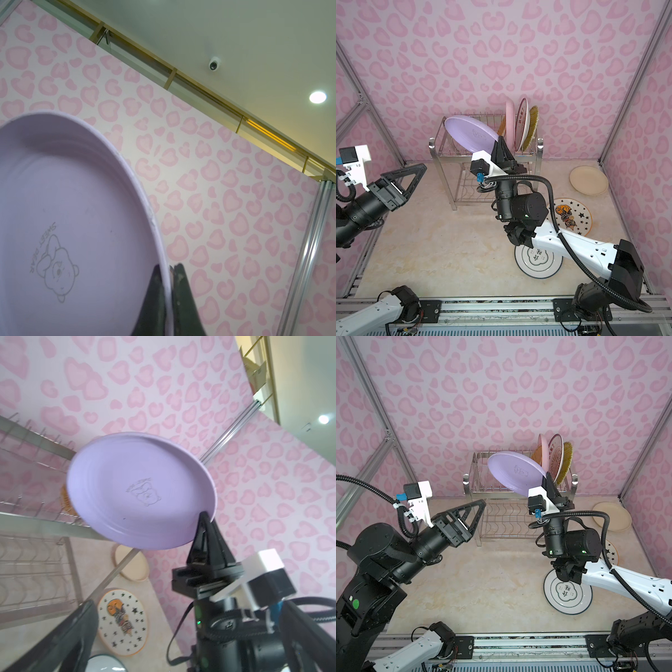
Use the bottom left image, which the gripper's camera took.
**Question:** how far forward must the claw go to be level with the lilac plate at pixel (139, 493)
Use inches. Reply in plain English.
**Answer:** Projected onto the approach axis, the distance from the fingertips to the lilac plate at pixel (139, 493) comes to 7.5 in.

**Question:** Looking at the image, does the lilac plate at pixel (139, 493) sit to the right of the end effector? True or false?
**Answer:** false

